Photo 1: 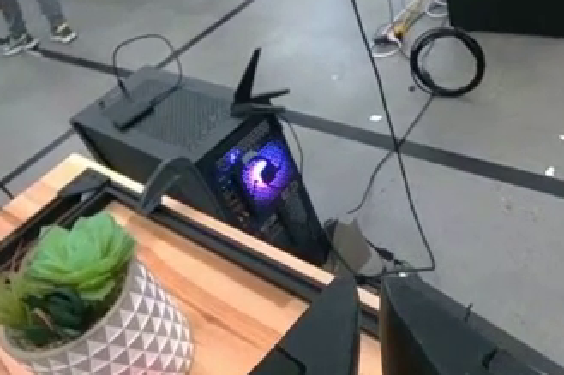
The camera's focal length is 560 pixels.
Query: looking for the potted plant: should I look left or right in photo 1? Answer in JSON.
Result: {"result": "left"}
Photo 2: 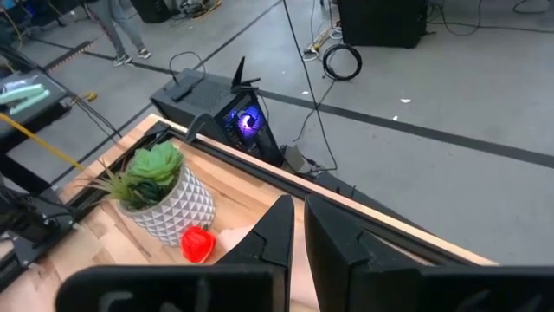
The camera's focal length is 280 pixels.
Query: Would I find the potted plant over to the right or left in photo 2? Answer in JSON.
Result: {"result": "left"}
